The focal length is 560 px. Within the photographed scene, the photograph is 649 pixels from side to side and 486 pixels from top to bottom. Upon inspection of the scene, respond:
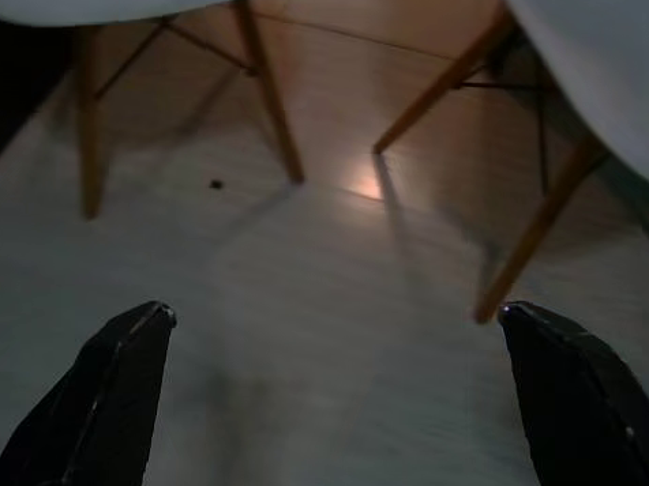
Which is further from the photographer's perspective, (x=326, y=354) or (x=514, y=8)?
(x=326, y=354)

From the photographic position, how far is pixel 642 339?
0.863m

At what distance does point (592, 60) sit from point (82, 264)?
2.397 feet

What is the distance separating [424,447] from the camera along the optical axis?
0.800m

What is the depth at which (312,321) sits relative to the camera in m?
0.846

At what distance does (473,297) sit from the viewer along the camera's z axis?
0.878 meters

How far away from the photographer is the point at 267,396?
80.3 cm

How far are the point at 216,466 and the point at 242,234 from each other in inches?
13.94

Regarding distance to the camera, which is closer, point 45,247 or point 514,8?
point 514,8

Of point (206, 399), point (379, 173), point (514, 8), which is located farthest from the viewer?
point (379, 173)

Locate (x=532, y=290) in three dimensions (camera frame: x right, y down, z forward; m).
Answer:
(0.326, 0.075, 0.889)

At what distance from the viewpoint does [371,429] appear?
801mm

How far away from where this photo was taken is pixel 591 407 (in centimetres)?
7.9

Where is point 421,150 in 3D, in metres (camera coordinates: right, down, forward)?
(0.173, -0.165, 1.007)

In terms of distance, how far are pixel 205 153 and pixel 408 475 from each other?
0.615 m

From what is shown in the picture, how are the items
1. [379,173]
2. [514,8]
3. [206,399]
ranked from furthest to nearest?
[379,173] → [206,399] → [514,8]

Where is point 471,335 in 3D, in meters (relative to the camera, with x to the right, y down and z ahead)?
(0.222, 0.141, 0.853)

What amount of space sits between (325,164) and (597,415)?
915 millimetres

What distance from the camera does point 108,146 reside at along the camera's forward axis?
3.137ft

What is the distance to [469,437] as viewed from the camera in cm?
80.7

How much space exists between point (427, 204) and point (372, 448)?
40.7cm

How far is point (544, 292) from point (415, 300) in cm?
20.7
